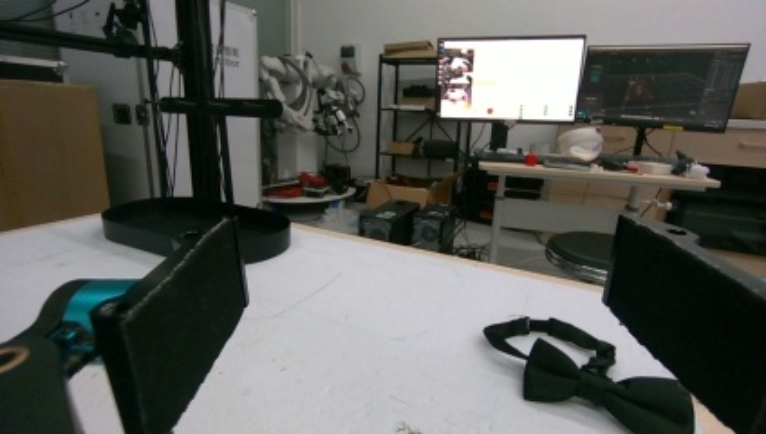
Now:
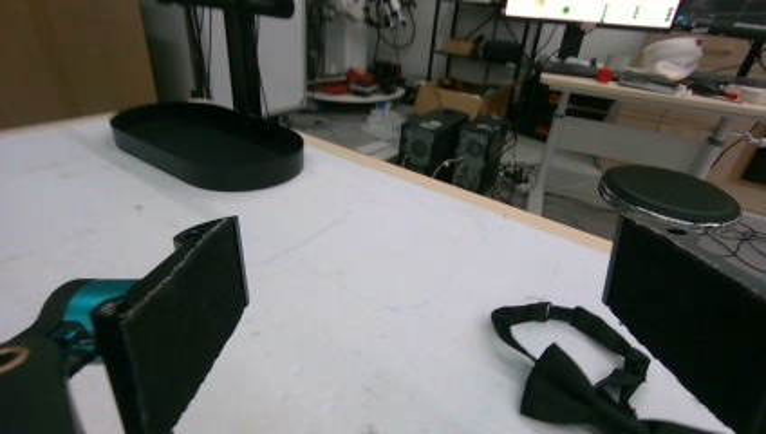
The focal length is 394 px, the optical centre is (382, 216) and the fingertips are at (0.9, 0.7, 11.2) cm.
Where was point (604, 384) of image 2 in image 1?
[584, 367]
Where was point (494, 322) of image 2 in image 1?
[487, 336]
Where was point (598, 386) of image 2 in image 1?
[580, 367]
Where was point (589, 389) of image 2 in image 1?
[574, 367]
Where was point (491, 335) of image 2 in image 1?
[486, 348]
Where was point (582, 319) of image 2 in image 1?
[556, 327]
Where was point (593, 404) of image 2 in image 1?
[579, 377]
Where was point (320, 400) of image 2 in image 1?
[354, 410]
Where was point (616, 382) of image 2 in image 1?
[593, 365]
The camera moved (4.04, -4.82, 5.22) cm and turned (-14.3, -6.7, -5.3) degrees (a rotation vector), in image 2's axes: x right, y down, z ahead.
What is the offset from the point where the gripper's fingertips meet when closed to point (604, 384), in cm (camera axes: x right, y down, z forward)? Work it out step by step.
Same point in image 1: (584, 367)
Lens distortion: small
With the camera's turn undone = (584, 367) rotated by (14.3, 6.7, 5.3) degrees = (619, 288)
Shift in y = 288 - 384 = -96 px
Pixels from centre = 288 - 216 = 72 px
Depth = (focal length * move down - pixels from centre * move ahead) / shift = (394 * (-4.82) - 72 * 5.22) / (-96) = (-1899.08 - 375.84) / (-96) = -2274.92 / (-96) = 23.7 cm
Right of the camera = (x - centre x) * depth / focal length = (604 - 382) * 23.7 / 394 = 13.4 cm
Down from the camera = (y - centre y) * depth / focal length = (384 - 216) * 23.7 / 394 = 10.1 cm
From the fingertips = (right, down, depth) - fingertips = (13.4, 10.1, 23.7) - (0.9, 0.7, 11.2) = (12.5, 9.4, 12.5) cm
If I closed now, would that point be between the fingertips? no
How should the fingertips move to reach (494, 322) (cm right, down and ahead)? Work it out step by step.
Same point in image 1: (487, 336)
Lens distortion: small
With the camera's turn undone = (487, 336) rotated by (14.3, 6.7, 5.3) degrees = (525, 248)
Shift in y = 248 - 322 = -74 px
Pixels from centre = 248 - 216 = 32 px
Depth = (focal length * move down - pixels from centre * move ahead) / shift = (394 * (-4.82) - 32 * 5.22) / (-74) = (-1899.08 - 167.04) / (-74) = -2066.12 / (-74) = 27.9 cm
Right of the camera = (x - centre x) * depth / focal length = (494 - 382) * 27.9 / 394 = 7.9 cm
Down from the camera = (y - centre y) * depth / focal length = (322 - 216) * 27.9 / 394 = 7.5 cm
From the fingertips = (right, down, depth) - fingertips = (7.9, 7.5, 27.9) - (0.9, 0.7, 11.2) = (7.0, 6.8, 16.7) cm
If I closed now, would that point be between the fingertips? no
